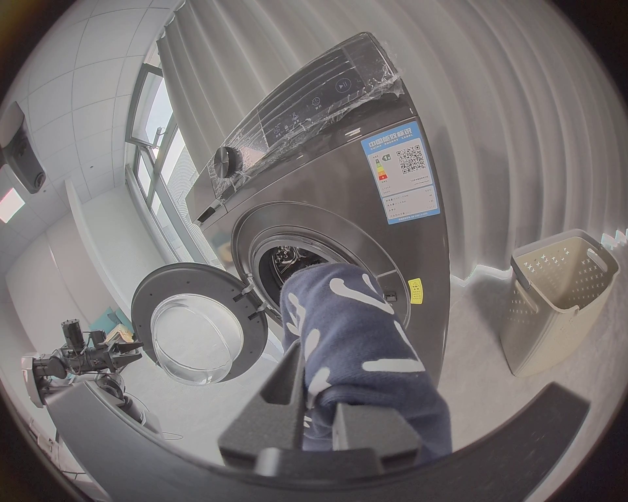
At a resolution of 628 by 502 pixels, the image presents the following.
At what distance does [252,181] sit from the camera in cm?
27.1

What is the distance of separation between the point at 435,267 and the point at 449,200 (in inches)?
23.89

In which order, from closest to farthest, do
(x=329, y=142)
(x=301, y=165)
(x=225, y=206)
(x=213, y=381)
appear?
(x=329, y=142) < (x=301, y=165) < (x=225, y=206) < (x=213, y=381)

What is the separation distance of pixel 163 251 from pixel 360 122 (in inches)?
166.30

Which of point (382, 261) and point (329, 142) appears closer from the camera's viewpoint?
point (329, 142)

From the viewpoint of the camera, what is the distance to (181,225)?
2.250 meters

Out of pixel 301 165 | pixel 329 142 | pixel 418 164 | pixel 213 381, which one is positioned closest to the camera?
pixel 418 164

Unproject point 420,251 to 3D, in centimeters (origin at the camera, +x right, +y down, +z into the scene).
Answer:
(14.3, 0.1, 20.8)

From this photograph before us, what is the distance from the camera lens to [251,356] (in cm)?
50.6

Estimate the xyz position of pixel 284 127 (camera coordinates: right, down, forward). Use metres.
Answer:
(-0.040, -0.164, 0.193)

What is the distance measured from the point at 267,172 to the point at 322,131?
110 mm

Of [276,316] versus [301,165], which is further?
[276,316]

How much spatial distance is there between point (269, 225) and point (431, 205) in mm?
273

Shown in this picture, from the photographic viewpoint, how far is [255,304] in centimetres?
48.8

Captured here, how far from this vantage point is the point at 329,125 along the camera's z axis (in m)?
0.175

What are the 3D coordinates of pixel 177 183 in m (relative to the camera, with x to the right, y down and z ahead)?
(-1.905, -0.936, 1.877)

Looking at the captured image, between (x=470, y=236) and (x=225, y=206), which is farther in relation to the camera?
(x=470, y=236)

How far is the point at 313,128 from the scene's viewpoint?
0.179 m

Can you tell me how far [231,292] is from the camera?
44.8 centimetres

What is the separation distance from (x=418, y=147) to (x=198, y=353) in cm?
72.6

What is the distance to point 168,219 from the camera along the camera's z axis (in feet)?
7.381

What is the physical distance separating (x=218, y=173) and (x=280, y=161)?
0.471ft

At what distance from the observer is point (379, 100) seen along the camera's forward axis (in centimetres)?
13.5
